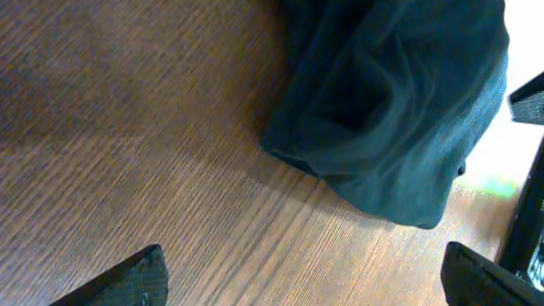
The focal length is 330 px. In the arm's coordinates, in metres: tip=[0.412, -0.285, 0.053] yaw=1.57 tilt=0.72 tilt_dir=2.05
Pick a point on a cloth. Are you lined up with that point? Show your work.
Cloth: pixel (385, 112)
Spot straight below the gripper: (218, 204)
Gap right in the picture ~ 0.056 m
Gap up in the picture ~ 0.041 m
Picture right, in the arm's axes = (cos(yaw), sin(yaw)) = (cos(1.57), sin(1.57)) = (0.001, 1.000)
Picture up, in the arm's axes = (-sin(yaw), cos(yaw)) = (-1.000, 0.001)
Move = gap right * picture right + gap up * picture up = 0.056 * (0.001, 1.000) + 0.041 * (-1.000, 0.001) = (-0.041, 0.056) m
Target = tip + move = (0.412, -0.285) + (-0.041, 0.056) = (0.371, -0.229) m
Distance to move = sqrt((-0.041)**2 + 0.056**2) = 0.069 m
Lined up (within 0.02 m)? 0.069 >= 0.02, so no
